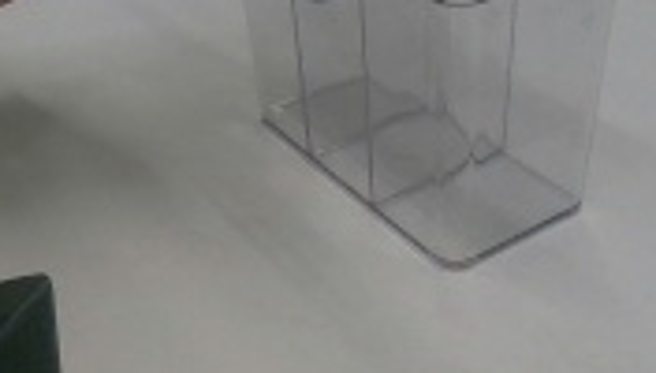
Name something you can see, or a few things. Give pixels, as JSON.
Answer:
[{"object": "clear organizer", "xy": [441, 42]}]

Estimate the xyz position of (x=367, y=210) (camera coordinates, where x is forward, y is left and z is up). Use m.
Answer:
(0.286, -0.013, -0.009)

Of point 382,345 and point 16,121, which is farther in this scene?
point 16,121

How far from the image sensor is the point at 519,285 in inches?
9.80

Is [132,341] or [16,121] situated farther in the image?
[16,121]

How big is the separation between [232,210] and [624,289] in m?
0.13

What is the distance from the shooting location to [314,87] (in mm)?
282

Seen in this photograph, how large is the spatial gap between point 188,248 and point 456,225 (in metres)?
0.09

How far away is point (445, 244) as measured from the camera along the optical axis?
0.25 meters

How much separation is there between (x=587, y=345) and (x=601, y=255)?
0.04 m

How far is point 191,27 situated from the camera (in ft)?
1.40

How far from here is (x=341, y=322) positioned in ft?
0.79

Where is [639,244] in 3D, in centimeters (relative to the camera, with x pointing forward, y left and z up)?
(26.2, -9.9, -1.9)

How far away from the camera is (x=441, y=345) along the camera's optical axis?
0.23 meters

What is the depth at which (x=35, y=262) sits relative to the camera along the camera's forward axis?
10.68 inches

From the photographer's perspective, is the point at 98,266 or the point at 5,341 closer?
the point at 5,341

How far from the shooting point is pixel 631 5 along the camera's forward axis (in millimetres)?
413

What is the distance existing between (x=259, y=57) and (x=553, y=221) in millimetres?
126
